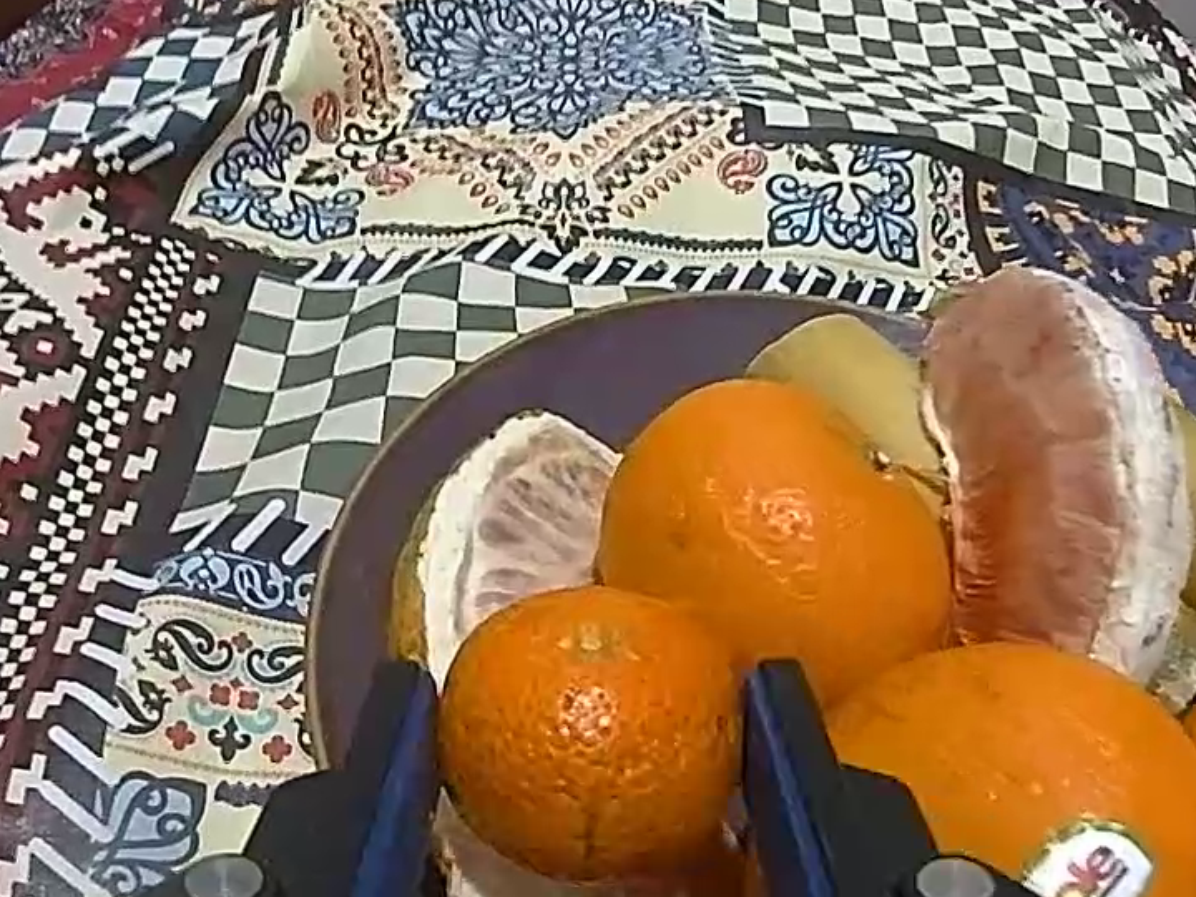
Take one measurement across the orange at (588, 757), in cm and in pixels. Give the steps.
True span ≈ 3.4 cm
Edges: (588, 585), (588, 881)
Span in pixels = 881 - 585 = 296 px
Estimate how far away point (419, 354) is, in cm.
23.3
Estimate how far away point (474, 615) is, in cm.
16.0
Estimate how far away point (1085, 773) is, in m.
0.106
